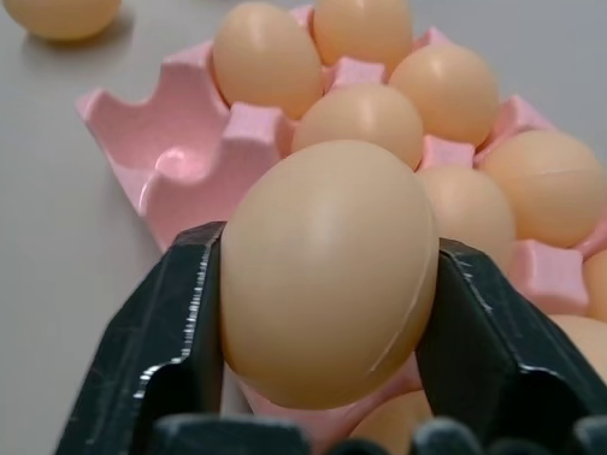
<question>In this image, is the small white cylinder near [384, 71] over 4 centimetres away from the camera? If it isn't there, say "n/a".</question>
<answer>n/a</answer>
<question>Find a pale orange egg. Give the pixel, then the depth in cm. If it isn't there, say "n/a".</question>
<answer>[329, 270], 7.2 centimetres</answer>
